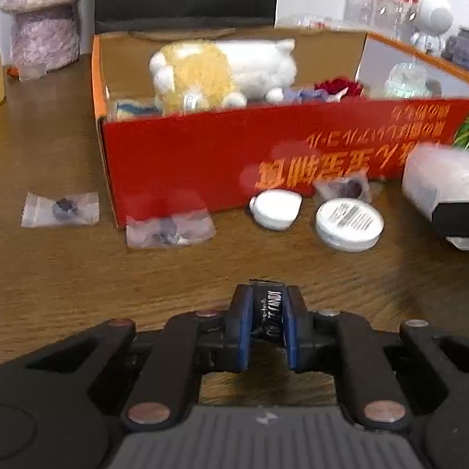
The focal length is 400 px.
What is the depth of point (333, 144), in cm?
25.6
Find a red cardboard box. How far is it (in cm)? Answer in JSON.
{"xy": [218, 153], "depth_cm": 22.7}
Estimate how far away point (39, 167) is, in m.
0.281
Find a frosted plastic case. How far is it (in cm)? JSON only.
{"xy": [460, 175], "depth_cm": 20.9}
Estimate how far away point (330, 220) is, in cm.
23.8
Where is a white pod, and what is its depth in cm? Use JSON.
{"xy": [274, 207], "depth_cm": 24.0}
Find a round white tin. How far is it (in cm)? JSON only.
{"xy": [350, 223], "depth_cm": 23.7}
